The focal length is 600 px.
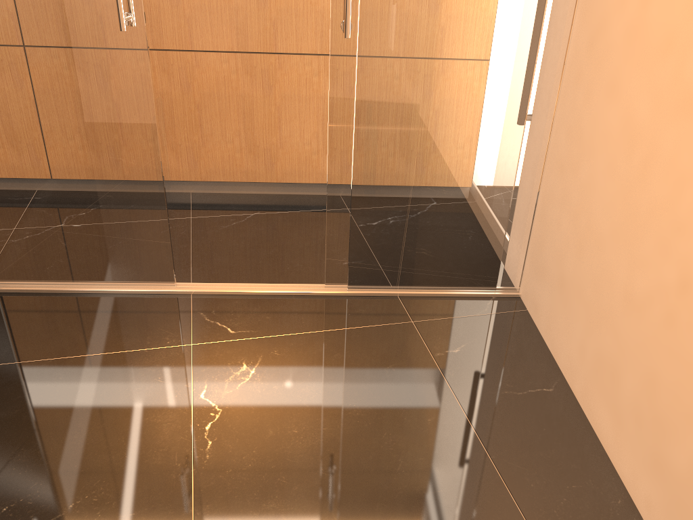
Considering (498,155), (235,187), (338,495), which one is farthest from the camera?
(235,187)

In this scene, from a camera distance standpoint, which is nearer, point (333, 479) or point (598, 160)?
point (333, 479)

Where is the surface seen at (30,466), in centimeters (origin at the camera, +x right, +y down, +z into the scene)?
(-104, 68, 198)

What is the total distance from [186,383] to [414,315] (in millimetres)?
1093

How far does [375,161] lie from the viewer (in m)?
2.67

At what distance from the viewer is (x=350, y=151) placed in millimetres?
2674

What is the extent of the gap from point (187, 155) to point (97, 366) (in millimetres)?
1838

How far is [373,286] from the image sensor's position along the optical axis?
298 centimetres

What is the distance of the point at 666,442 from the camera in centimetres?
176

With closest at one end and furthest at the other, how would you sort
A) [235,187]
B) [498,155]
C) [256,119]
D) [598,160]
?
[598,160] → [498,155] → [256,119] → [235,187]

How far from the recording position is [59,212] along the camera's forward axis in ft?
9.05

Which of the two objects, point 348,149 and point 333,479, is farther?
point 348,149

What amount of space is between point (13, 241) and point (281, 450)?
67.0 inches

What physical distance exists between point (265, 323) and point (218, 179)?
157 centimetres

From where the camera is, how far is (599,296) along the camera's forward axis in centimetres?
219

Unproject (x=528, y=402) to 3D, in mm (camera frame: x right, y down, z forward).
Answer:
(710, 555, 2336)

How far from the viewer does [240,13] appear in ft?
11.5

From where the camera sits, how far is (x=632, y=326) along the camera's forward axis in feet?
6.42

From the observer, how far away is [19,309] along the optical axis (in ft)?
9.10

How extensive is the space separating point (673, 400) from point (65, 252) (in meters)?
2.58

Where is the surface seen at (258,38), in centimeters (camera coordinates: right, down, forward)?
(-52, -132, 358)

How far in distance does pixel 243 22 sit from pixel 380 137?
1466mm

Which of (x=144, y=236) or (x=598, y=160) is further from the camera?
(x=144, y=236)
